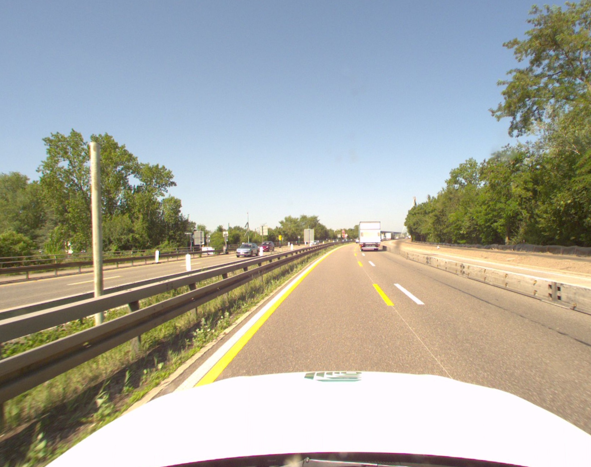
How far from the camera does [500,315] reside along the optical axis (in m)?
6.43

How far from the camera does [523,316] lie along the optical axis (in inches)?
245

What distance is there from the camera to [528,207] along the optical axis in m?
32.1

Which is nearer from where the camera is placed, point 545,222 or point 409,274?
point 409,274

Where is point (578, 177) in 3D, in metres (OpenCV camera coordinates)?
(17.02, -3.29, 19.56)

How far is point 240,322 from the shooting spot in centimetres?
663

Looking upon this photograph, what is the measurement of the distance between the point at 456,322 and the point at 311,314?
9.19 ft

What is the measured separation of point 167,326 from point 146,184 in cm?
5193

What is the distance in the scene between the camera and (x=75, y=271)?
26.7 m

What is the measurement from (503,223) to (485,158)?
6330 mm

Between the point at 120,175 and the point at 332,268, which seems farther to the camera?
the point at 120,175

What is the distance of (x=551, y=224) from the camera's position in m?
22.6

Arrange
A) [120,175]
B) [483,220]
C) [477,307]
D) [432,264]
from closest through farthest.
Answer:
[477,307]
[432,264]
[483,220]
[120,175]

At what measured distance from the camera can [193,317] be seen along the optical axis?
6661mm

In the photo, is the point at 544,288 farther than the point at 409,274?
No

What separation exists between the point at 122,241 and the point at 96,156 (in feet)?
135

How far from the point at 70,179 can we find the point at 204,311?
178 feet

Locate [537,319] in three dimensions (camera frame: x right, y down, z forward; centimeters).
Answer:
(442, 154, 598)

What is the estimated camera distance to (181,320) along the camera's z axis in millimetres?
6749

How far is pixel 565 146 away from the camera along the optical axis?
2723cm

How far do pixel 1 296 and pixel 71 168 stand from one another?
44.3 m

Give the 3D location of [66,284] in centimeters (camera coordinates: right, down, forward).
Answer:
(-1127, 253, 1864)

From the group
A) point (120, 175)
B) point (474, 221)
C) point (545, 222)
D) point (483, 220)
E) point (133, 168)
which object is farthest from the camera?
point (133, 168)
